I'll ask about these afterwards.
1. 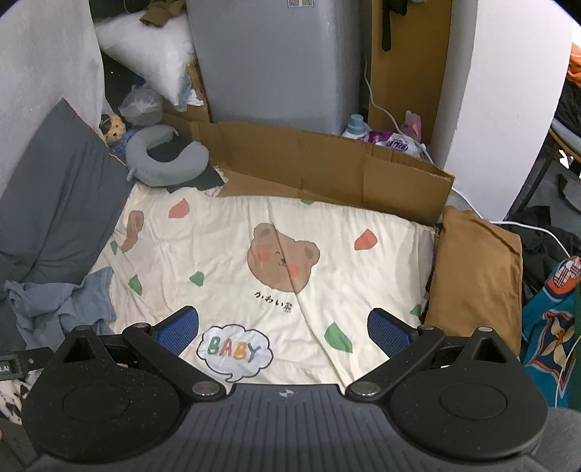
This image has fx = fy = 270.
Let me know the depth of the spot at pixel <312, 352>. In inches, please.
approx. 22.4 inches
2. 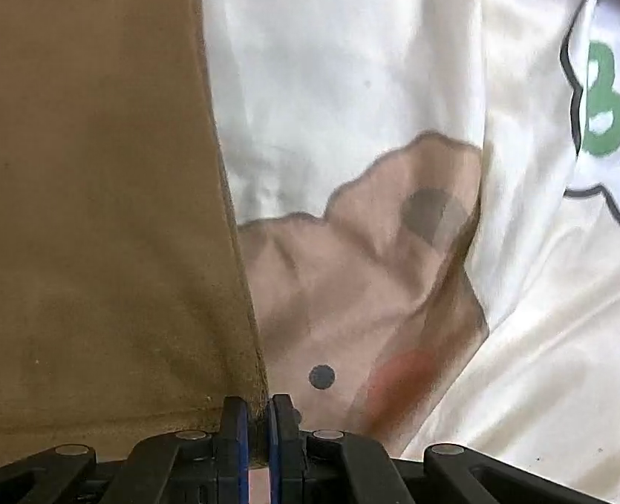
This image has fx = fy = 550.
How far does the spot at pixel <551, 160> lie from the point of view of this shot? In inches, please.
approx. 7.7 inches
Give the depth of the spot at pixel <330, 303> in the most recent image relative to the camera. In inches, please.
approx. 8.8 inches
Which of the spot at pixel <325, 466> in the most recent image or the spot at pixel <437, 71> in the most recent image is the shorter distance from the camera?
the spot at pixel <325, 466> in the most recent image
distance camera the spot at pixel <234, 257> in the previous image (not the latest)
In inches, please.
approx. 29.7 inches
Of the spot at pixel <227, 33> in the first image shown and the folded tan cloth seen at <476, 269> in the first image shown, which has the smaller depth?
the folded tan cloth seen at <476, 269> in the first image shown
